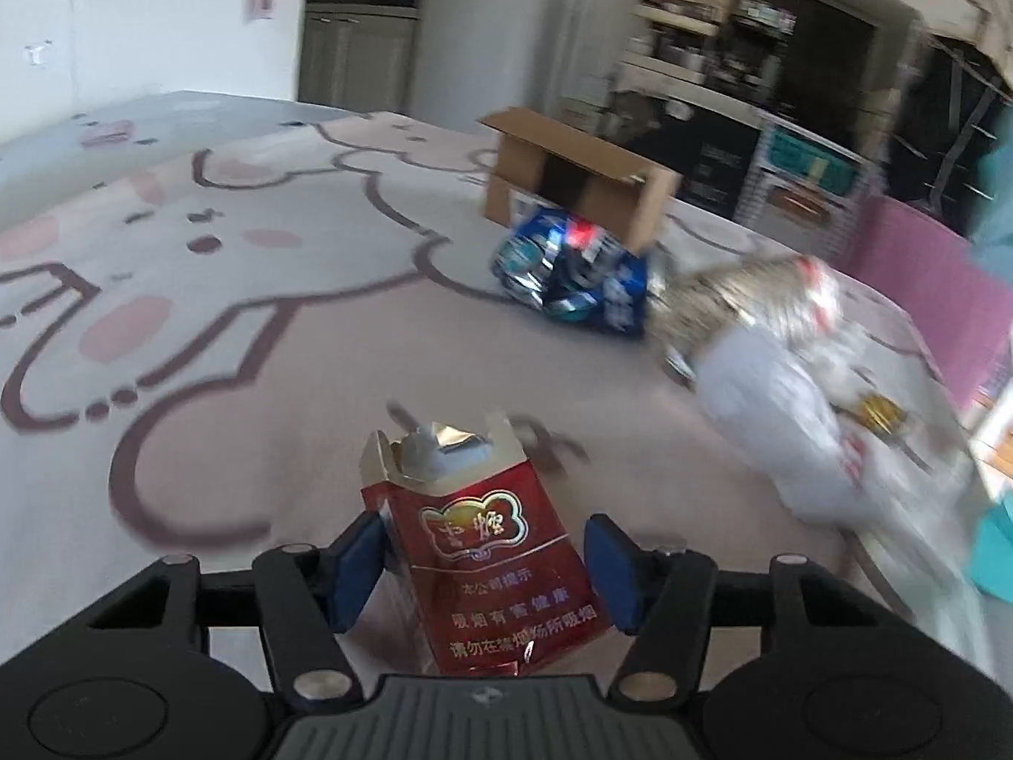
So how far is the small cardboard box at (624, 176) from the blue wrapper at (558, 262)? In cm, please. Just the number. 7.9
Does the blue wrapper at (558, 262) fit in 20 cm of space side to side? yes
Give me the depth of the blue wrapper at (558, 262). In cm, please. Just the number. 31.0
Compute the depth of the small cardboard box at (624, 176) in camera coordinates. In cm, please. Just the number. 32.4
